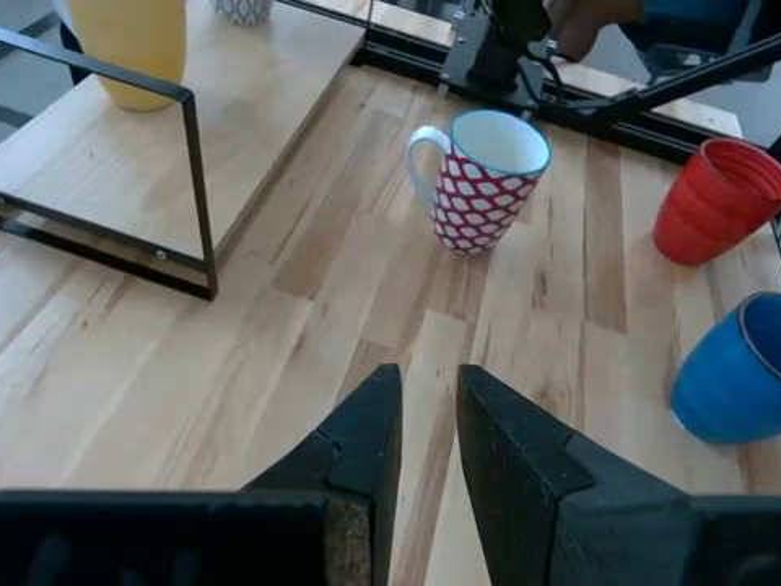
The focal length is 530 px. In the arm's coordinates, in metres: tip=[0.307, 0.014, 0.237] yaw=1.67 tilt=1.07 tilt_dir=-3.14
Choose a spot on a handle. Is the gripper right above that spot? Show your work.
Handle: at (425, 132)
Spot straight below the gripper: below the picture
Gap right in the picture ≈ 0.044 m
Gap up in the picture ≈ 0.335 m
Picture right, in the arm's axes = (cos(yaw), sin(yaw)) = (cos(1.67), sin(1.67)) = (-0.099, 0.995)
Picture up, in the arm's axes = (-sin(yaw), cos(yaw)) = (-0.995, -0.099)
Move = gap right · picture right + gap up · picture up = 0.044 · (-0.099, 0.995) + 0.335 · (-0.995, -0.099) = (-0.338, 0.011) m
Goal = tip + move = (0.307, 0.014) + (-0.338, 0.011) = (-0.031, 0.025) m
Length of the move = √((-0.338)² + 0.011²) = 0.338 m
Lined up (within 0.02 m)? 0.338 ≥ 0.02, so no
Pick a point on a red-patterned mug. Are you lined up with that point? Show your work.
Red-patterned mug: at (493, 147)
Spot straight below the gripper: below the picture
Gap right in the picture ≈ 0.105 m
Gap up in the picture ≈ 0.335 m
Picture right, in the arm's axes = (cos(yaw), sin(yaw)) = (cos(1.67), sin(1.67)) = (-0.099, 0.995)
Picture up, in the arm's axes = (-sin(yaw), cos(yaw)) = (-0.995, -0.099)
Move = gap right · picture right + gap up · picture up = 0.105 · (-0.099, 0.995) + 0.335 · (-0.995, -0.099) = (-0.344, 0.071) m
Goal = tip + move = (0.307, 0.014) + (-0.344, 0.071) = (-0.037, 0.085) m
Length of the move = √((-0.344)² + 0.071²) = 0.351 m
Lined up (within 0.02 m)? 0.351 ≥ 0.02, so no
